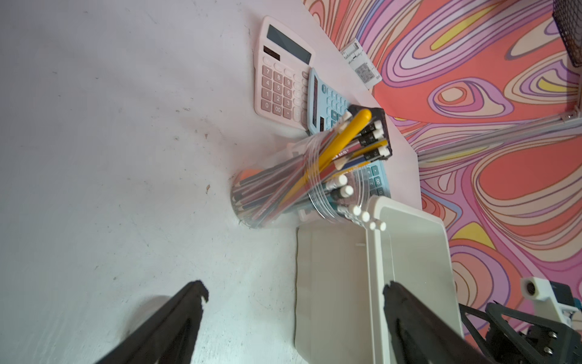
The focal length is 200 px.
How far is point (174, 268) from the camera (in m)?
0.206
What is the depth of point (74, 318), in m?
0.157
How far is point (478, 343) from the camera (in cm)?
35.8
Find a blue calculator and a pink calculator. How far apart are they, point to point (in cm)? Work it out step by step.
Blue calculator: at (328, 105), depth ≈ 41.1 cm
Pink calculator: at (283, 53), depth ≈ 34.3 cm
Offset in the image plane ≈ 10.5 cm
Depth offset = 41.1 − 34.3 = 6.8 cm
Distance = √(offset in the image plane² + depth offset²) = √(10.5² + 6.8²) = 12.5 cm
